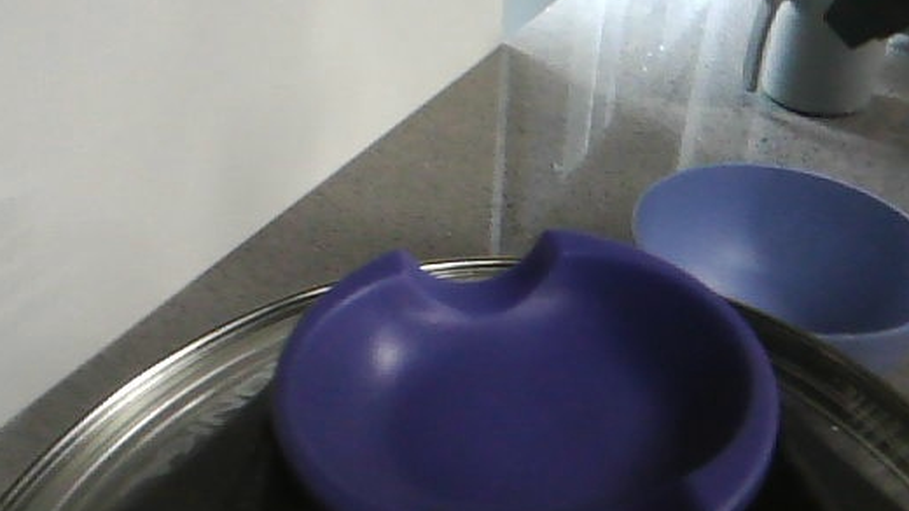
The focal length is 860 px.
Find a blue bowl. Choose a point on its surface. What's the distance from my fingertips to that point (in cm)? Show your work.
Where the fingertips would meet: pixel (519, 434), depth ≈ 11.6 cm
Blue bowl: pixel (549, 426), depth ≈ 11.3 cm
Ahead = object depth - fingertip depth = 11.3 - 11.6 = -0.3 cm
Right of the fingertips ≈ 0.4 cm
Down from the fingertips ≈ -0.2 cm
Distance = sqrt(ahead^2 + right^2 + down^2) = sqrt((-0.3)^2 + 0.4^2 + (-0.2)^2) = 0.5 cm
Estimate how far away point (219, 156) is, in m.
0.461
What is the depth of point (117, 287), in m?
0.414
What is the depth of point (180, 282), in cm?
45.2
